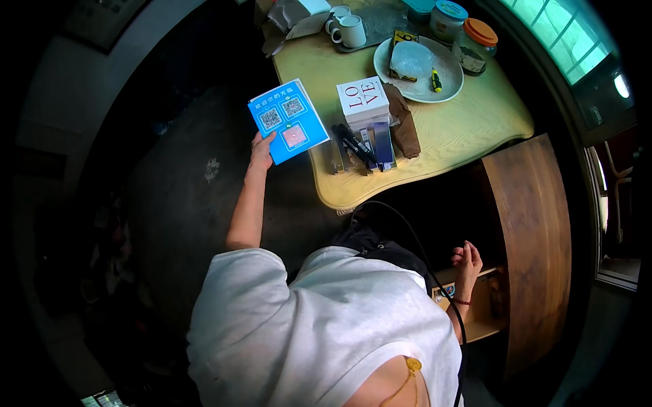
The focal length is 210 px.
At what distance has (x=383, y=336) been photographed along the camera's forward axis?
0.183 meters

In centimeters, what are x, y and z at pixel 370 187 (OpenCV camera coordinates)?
(12.3, -4.1, 58.9)

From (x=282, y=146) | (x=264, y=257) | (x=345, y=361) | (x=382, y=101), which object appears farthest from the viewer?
(x=282, y=146)

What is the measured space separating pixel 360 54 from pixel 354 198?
524 millimetres

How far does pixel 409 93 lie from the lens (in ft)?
1.830

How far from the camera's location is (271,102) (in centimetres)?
51.1

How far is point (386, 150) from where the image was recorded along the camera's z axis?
0.519 m

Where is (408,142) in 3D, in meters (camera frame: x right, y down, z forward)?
(0.224, -0.162, 0.532)

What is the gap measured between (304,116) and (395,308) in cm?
47.7

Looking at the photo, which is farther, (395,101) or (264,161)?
(395,101)

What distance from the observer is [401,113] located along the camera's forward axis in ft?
1.813

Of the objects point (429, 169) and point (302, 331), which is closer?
point (302, 331)

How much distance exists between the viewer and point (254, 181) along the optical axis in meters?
0.445

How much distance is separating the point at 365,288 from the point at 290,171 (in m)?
1.273

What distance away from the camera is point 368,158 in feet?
1.696

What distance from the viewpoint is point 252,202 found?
0.423 meters

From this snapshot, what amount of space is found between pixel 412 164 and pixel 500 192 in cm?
26.9

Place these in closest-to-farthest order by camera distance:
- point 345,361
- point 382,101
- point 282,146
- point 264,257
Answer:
point 345,361, point 264,257, point 382,101, point 282,146

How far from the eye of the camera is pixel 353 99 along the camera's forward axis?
0.465 meters

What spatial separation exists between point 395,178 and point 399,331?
1.469 feet

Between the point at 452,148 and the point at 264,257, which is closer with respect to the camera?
the point at 264,257

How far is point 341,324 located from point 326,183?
0.483 metres

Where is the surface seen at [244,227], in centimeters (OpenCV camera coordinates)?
(-16.4, 5.2, 38.6)
